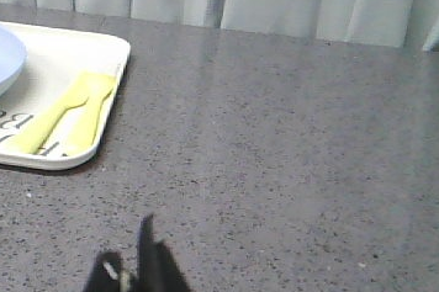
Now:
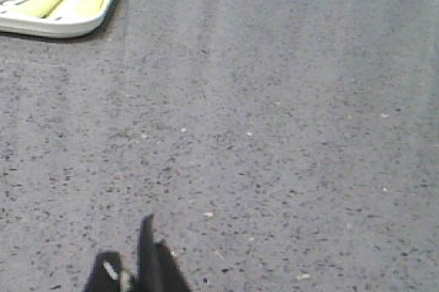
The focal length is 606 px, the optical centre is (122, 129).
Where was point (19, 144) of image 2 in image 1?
out of view
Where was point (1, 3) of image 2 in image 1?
[2, 125]
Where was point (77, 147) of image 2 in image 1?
out of view
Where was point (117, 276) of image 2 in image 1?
on the gripper
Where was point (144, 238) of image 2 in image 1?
on the gripper
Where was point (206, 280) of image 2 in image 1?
out of view
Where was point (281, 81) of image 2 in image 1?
[266, 220]
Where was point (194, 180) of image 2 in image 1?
out of view
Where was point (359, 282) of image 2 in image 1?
out of view
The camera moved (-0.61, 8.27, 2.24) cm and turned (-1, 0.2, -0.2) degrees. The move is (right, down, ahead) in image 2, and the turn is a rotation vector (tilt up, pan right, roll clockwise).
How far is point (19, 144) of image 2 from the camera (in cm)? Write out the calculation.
In image 1: out of view, so can't triangulate
Estimated depth ≈ 28.8 cm
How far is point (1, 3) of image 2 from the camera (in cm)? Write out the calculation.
In image 1: (2, 125)
Lens distortion: small
Corrected for the turn = (2, 125) rotated by (1, -0.2, 0.2) degrees = (0, 114)
Parallax in y = 114 - 3 = 111 px
Pixels from centre = 114 - 129 = -15 px
Depth = (focal length * move down - pixels from centre * move ahead) / parallax = (606 * 8.27 - (-15) * 2.24) / 111 = (5011.62 - (-33.6)) / 111 = 5045.22 / 111 = 45.5 cm
